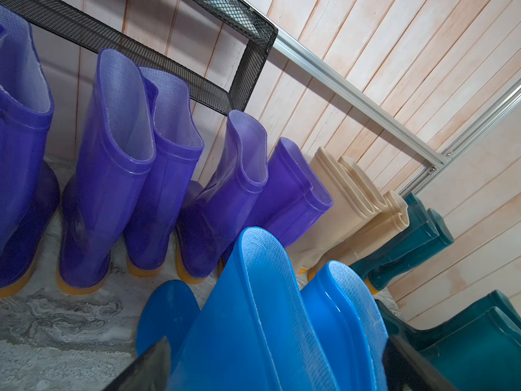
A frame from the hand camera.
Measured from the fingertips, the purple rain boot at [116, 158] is 0.179 meters away.
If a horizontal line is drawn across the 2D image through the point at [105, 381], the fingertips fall above it.
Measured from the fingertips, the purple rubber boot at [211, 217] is 0.259 meters away.
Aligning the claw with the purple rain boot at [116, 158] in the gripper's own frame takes 0.125 meters to the left and 0.042 meters up.
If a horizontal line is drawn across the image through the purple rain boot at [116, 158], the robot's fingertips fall below it.
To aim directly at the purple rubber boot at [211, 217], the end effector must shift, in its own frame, down.
